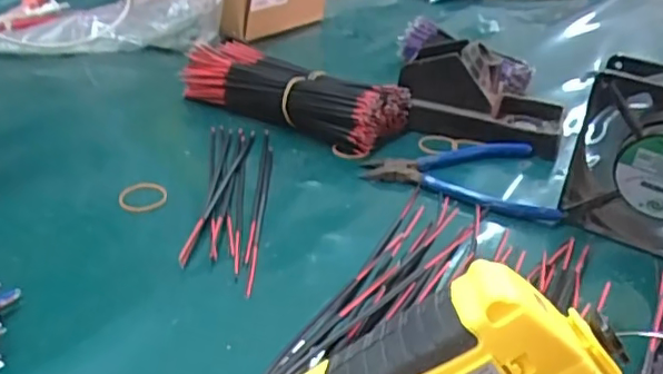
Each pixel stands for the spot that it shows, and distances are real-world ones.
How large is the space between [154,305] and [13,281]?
0.091 meters

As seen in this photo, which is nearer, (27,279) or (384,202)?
(27,279)

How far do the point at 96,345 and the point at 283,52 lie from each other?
1.604 feet

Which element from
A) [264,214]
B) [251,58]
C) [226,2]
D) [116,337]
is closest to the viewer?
[116,337]

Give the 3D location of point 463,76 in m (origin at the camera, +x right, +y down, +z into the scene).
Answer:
(0.116, -0.098, 0.568)

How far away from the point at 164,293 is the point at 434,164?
0.253 meters

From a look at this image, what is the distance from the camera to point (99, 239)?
16.98 inches

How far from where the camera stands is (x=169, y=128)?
59.2 cm

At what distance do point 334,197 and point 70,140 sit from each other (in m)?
0.241

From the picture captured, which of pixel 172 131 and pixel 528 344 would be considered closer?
pixel 528 344

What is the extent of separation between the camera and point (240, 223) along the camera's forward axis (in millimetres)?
444

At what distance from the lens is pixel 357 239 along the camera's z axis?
43.7 centimetres

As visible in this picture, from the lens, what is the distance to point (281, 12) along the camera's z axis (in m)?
0.785

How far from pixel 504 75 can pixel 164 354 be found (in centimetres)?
46.8

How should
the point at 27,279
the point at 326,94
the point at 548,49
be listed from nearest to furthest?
the point at 27,279, the point at 326,94, the point at 548,49

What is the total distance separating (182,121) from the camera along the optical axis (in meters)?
0.609

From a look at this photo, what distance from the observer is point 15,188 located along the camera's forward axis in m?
0.463

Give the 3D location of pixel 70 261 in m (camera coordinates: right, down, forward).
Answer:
(-0.167, 0.047, 0.412)

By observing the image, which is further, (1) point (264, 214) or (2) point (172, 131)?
(2) point (172, 131)

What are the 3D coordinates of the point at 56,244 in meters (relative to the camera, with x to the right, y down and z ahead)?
(-0.182, 0.038, 0.426)

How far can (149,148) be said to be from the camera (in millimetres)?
545

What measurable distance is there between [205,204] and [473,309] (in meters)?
0.326

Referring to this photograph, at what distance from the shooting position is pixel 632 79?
1.345 feet
